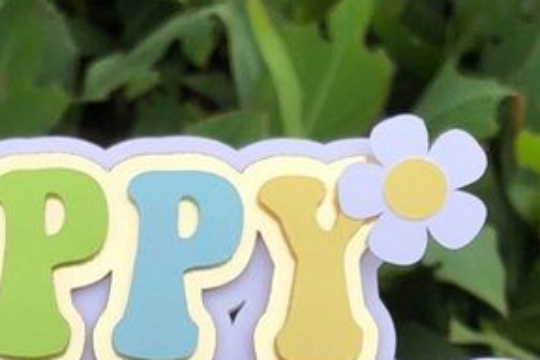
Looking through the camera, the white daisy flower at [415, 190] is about 13.0 in away.
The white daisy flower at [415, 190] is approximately 0.8 in in width.
